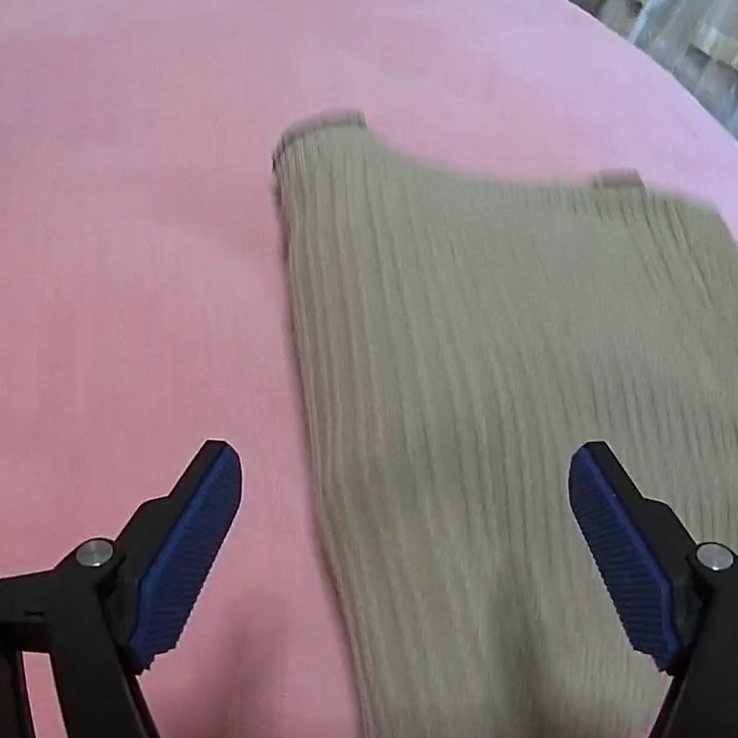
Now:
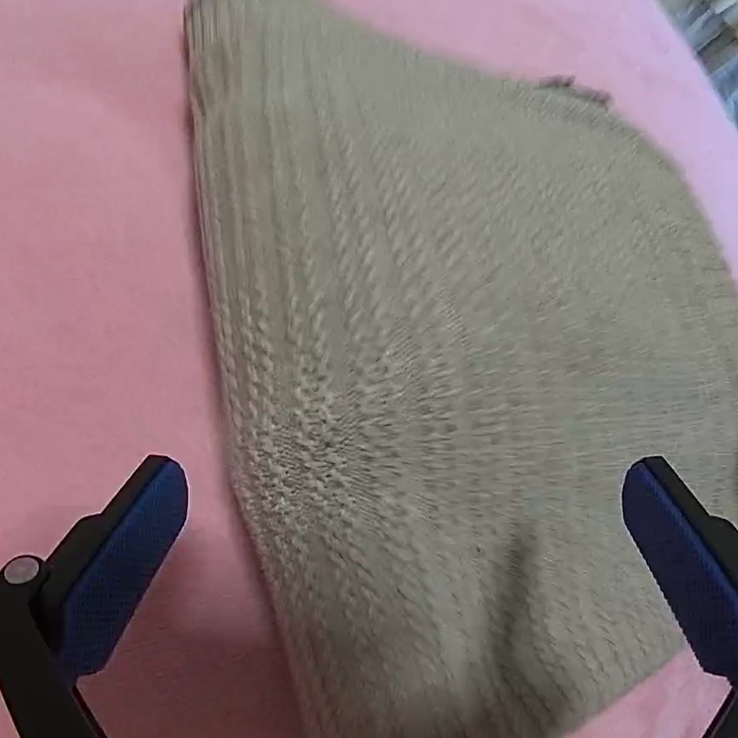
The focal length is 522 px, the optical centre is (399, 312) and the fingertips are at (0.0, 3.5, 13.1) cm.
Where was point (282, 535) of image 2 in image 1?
[353, 554]
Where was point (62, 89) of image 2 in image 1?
[174, 229]
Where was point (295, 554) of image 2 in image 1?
[362, 569]
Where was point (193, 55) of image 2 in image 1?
[282, 197]
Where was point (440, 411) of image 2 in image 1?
[479, 451]
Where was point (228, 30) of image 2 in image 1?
[306, 175]
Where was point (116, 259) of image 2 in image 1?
[226, 364]
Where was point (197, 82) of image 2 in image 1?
[285, 217]
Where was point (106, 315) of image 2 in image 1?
[218, 406]
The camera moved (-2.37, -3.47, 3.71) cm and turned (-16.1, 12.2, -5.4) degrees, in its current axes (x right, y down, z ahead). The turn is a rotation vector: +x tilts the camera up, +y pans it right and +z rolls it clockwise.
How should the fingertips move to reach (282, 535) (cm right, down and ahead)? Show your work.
Match in image 1: (353, 554)
Lens distortion: large, but it has little effect on this depth
Without the rotation = (353, 554) rotated by (16.1, -12.2, 5.4) degrees = (230, 389)
Shift in y = 389 - 535 = -146 px
Pixels from centre = 389 - 312 = 77 px
Depth = (focal length * move down - pixels from centre * move ahead) / shift = (522 * (-3.47) - 77 * 3.71) / (-146) = (-1811.34 - 285.67) / (-146) = -2097.01 / (-146) = 14.4 cm
Right of the camera: about -3.5 cm
Down from the camera: about 6.7 cm
Offset = (right, down, depth) - fingertips = (-3.5, 6.7, 14.4) - (0.0, 3.5, 13.1) = (-3.5, 3.2, 1.3) cm
Would the fingertips close on that exact spot? no
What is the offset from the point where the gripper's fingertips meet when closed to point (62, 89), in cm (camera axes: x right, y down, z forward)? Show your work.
Match in image 1: (174, 229)
Lens distortion: too large to triangulate
Estimated depth: about 19.5 cm
Right of the camera: about -16.2 cm
Down from the camera: about -10.8 cm
Offset = (right, down, depth) - fingertips = (-16.2, -10.8, 19.5) - (0.0, 3.5, 13.1) = (-16.2, -14.3, 6.4) cm
Would the fingertips close on that exact spot? no
